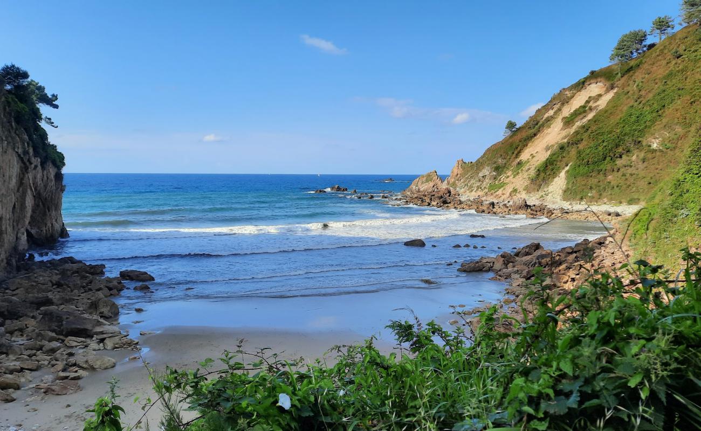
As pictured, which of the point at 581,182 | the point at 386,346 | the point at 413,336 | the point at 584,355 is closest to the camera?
the point at 584,355

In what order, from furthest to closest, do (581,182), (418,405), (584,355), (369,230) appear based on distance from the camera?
(581,182) → (369,230) → (418,405) → (584,355)

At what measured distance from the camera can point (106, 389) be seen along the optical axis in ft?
24.6

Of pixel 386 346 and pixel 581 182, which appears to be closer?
pixel 386 346

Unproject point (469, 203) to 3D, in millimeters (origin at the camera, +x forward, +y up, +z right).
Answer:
(53281, 1513, 15583)

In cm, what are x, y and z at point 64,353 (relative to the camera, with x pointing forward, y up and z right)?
(923, -311, -646)

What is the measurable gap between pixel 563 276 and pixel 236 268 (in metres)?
14.0

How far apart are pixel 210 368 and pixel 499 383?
709 cm

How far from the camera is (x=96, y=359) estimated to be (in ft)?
28.5

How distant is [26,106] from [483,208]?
1644 inches

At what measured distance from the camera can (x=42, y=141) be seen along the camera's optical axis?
78.4 feet

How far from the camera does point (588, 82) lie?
187 feet

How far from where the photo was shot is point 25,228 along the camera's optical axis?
2111 centimetres

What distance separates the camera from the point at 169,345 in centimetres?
1013

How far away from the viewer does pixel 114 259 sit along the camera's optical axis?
22.8 metres

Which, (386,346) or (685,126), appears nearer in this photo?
(386,346)

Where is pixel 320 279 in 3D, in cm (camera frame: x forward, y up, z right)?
(1716, -268, -126)

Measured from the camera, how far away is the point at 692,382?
1.67 meters

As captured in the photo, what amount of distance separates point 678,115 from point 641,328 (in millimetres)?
48138

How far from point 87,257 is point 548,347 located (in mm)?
26837

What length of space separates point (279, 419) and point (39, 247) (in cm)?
2919

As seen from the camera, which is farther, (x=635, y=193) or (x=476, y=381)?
(x=635, y=193)

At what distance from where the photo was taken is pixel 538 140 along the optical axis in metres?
56.8
